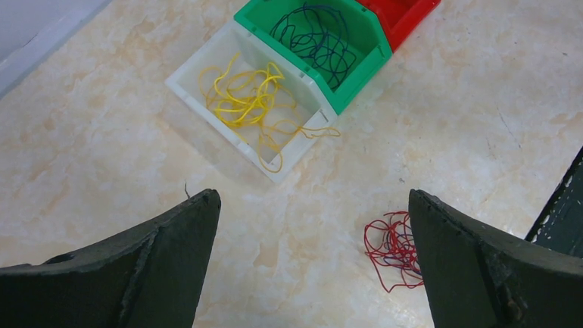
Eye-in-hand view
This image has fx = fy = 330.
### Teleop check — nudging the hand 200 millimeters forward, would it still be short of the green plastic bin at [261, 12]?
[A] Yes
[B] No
A

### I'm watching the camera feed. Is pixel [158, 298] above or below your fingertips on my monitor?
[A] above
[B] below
B

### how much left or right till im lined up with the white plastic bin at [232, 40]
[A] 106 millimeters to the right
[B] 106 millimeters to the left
B

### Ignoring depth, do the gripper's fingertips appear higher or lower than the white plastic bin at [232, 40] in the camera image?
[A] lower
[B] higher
A

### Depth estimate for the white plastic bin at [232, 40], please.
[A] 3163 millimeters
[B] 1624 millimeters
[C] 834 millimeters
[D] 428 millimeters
D

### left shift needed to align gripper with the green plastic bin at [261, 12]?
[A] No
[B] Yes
B

